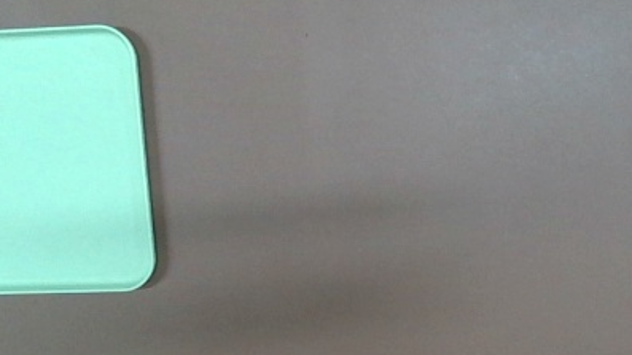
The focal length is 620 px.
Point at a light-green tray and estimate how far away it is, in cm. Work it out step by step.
Pixel: (18, 193)
Edge pixels: (14, 30), (20, 291)
Size in pixels = sqrt((20 - 14)**2 + (291 - 30)**2) = 261 px
Actual size ~ 26.6 cm
Distance from the camera = focal length * actual size / size in pixels = 620 * 26.6 / 261 = 63.2 cm
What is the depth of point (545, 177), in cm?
59.8
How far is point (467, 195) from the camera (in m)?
0.605
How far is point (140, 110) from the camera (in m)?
0.610
